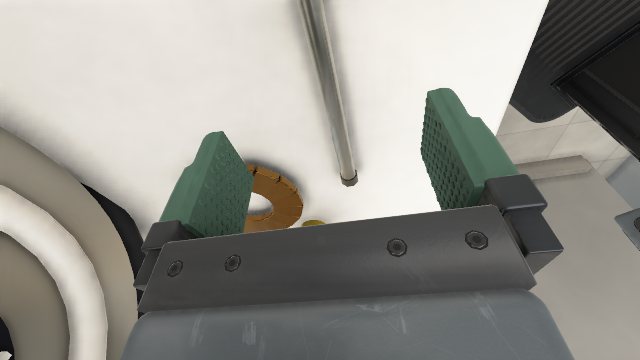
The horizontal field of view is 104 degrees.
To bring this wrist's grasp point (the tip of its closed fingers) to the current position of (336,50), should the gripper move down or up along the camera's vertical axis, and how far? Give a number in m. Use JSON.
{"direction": "up", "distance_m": 0.053}

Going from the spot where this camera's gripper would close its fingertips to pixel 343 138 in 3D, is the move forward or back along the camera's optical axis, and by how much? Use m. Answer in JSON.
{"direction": "forward", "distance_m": 0.046}

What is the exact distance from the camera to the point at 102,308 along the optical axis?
0.212 metres

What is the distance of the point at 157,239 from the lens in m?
0.087

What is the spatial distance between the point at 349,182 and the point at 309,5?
129 millimetres

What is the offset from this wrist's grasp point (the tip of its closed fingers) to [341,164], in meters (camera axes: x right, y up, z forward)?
(0.014, -0.008, 0.066)

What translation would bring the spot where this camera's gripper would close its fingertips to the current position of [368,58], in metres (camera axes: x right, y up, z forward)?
(0.025, 0.050, 0.015)

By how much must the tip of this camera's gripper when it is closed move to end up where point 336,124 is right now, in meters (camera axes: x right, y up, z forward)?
(0.008, 0.017, 0.035)

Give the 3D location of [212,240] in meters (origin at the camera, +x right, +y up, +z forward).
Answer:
(-0.032, -0.018, 0.075)

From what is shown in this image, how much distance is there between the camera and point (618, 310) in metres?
0.897

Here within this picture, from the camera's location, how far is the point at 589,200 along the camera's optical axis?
3.774ft

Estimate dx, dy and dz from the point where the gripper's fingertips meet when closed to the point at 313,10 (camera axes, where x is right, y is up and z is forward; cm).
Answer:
(-0.6, 5.8, -1.4)

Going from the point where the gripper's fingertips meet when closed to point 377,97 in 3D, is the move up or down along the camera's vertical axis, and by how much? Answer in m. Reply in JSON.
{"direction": "up", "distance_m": 0.034}

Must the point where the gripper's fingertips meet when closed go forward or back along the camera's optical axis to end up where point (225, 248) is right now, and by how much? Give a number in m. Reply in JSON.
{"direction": "back", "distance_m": 0.058}

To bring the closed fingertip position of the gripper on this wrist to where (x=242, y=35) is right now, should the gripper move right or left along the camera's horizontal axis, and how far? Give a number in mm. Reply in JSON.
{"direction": "left", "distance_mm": 45}

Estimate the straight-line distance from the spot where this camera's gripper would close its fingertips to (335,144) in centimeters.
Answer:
5.2

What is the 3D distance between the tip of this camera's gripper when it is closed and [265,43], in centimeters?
6.5

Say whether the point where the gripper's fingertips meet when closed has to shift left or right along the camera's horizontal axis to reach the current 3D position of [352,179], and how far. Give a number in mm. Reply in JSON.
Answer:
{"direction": "right", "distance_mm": 24}
